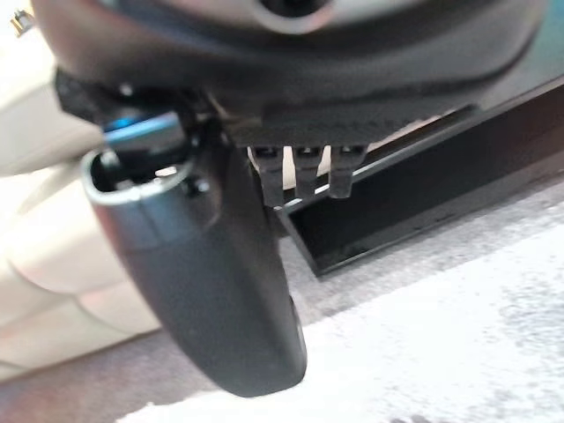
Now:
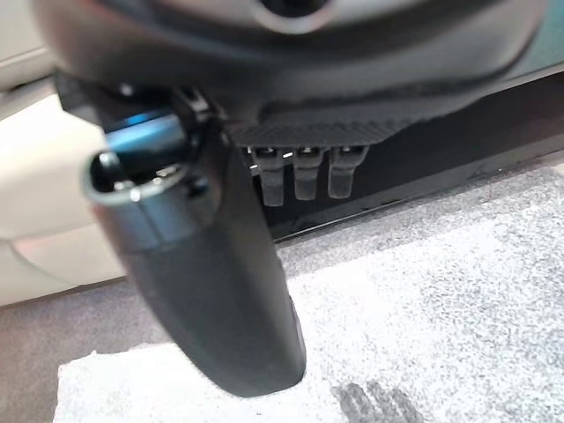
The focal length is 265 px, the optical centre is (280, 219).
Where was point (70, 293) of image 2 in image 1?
[124, 343]
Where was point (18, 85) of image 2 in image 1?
[81, 149]
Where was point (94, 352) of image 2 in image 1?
[151, 403]
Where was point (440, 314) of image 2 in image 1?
[527, 335]
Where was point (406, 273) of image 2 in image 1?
[478, 293]
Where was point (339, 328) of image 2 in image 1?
[412, 362]
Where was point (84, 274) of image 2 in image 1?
[139, 322]
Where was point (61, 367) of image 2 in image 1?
[118, 421]
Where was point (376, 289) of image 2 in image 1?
[447, 314]
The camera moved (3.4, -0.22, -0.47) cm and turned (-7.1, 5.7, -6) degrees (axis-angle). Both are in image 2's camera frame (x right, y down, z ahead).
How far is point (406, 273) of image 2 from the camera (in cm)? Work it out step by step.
Same point in image 1: (478, 293)
Lens distortion: small
Corrected for the turn = (478, 293) rotated by (7.1, -5.7, 6) degrees = (429, 272)
Disparity in x = 429 - 406 = 23 px
Pixels from centre = 429 - 280 = 149 px
Depth = (focal length * move right - pixels from centre * move ahead) / disparity = (265 * 3.4 - 149 * (-0.47)) / 23 = (901 - (-70.03)) / 23 = 971.03 / 23 = 42.2 cm
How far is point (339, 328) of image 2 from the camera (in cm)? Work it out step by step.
Same point in image 1: (412, 362)
Lens distortion: small
Corrected for the turn = (412, 362) rotated by (7.1, -5.7, 6) degrees = (362, 328)
Disparity in x = 362 - 339 = 23 px
Pixels from centre = 362 - 280 = 82 px
Depth = (focal length * move right - pixels from centre * move ahead) / disparity = (265 * 3.4 - 82 * (-0.47)) / 23 = (901 - (-38.54)) / 23 = 939.54 / 23 = 40.8 cm
